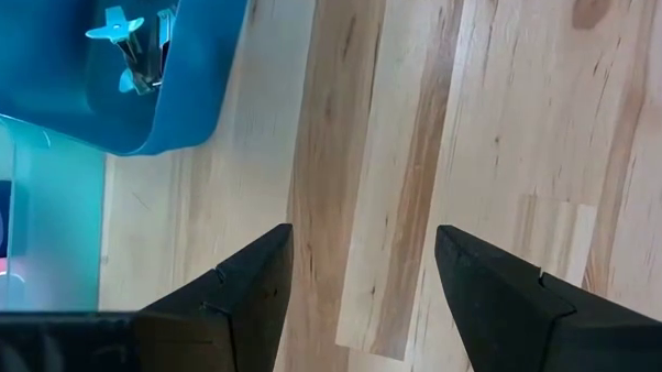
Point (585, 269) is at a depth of 19.5 cm.
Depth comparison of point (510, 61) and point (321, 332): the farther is point (321, 332).
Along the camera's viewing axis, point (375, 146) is 21.8 cm out.
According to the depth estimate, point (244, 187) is 23.8 cm from the camera.
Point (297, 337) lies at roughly 23.5 cm from the camera.
